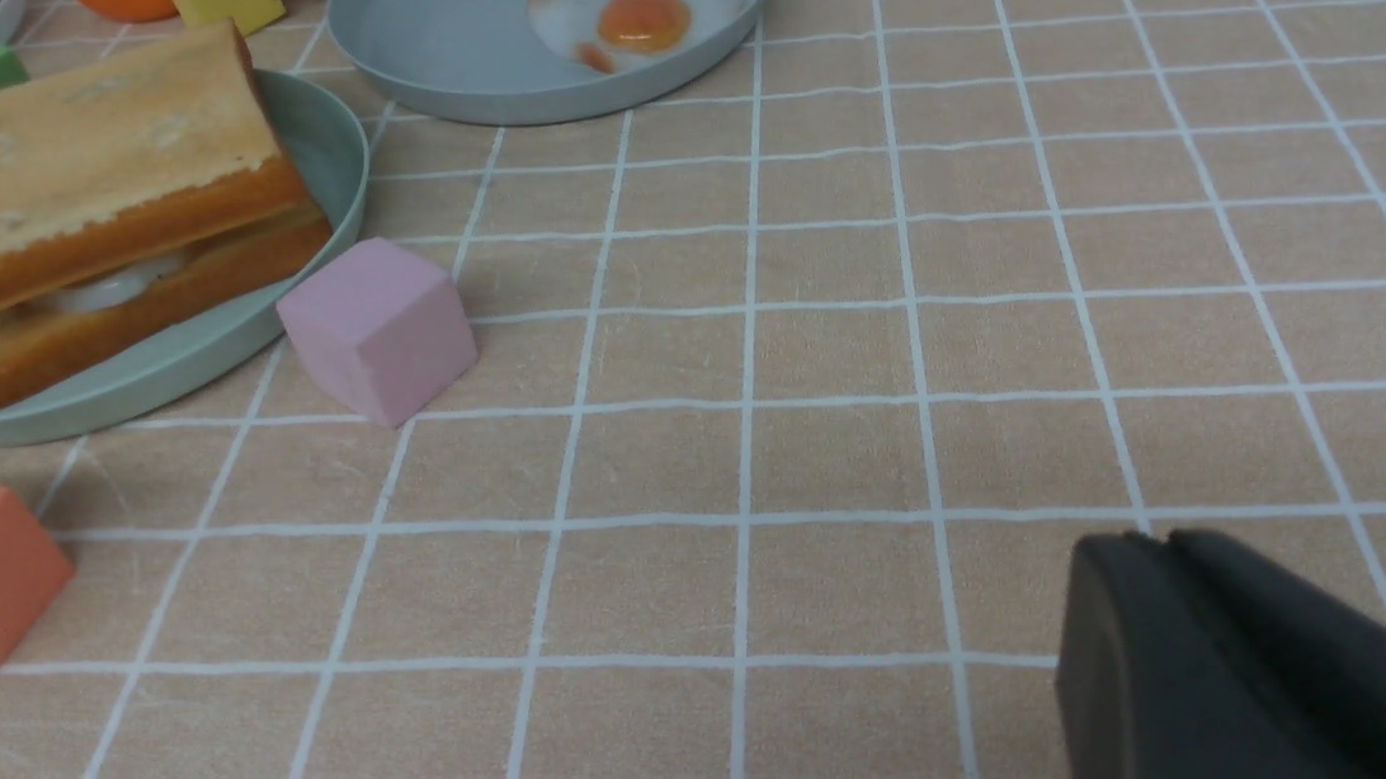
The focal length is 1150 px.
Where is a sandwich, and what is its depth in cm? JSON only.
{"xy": [102, 206], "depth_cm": 33.6}
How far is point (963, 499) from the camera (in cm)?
28.6
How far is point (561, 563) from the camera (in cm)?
28.6
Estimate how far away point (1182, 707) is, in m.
0.075
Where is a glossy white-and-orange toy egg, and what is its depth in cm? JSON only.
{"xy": [621, 13], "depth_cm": 46.2}
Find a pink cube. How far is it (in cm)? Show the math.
Location: (372, 317)
Opposite edges: (332, 261), (432, 399)
Size in the image = sqrt((432 - 332)^2 + (399 - 261)^2) = 170 px
Real size: about 4.8 cm
Distance from the camera = focal length * real size / size in the image = 1150 * 4.8 / 170 = 32.5 cm
